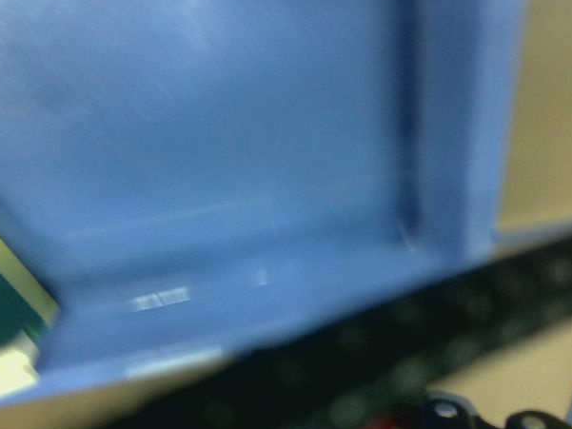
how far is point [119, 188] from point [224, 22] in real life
84 millimetres.
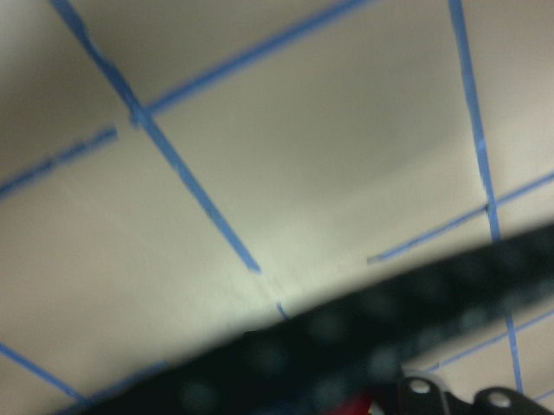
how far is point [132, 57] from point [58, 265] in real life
186 millimetres.
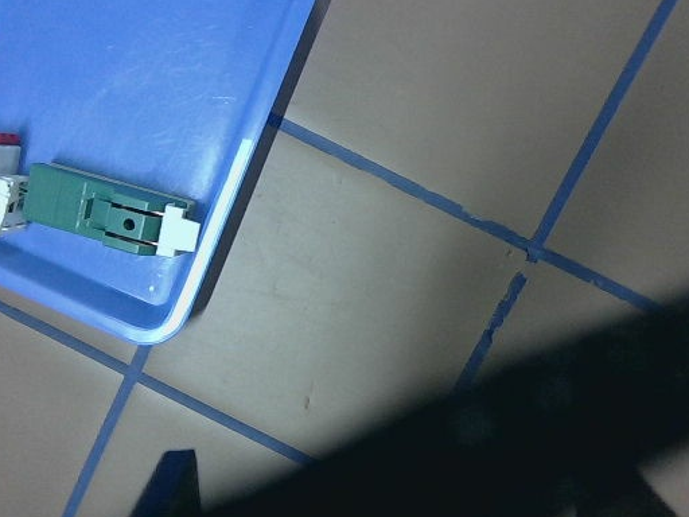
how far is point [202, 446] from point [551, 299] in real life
305 millimetres.
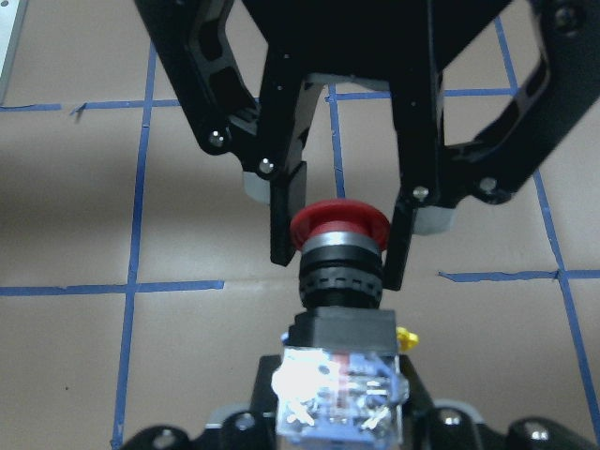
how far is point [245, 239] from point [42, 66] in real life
374 millimetres.
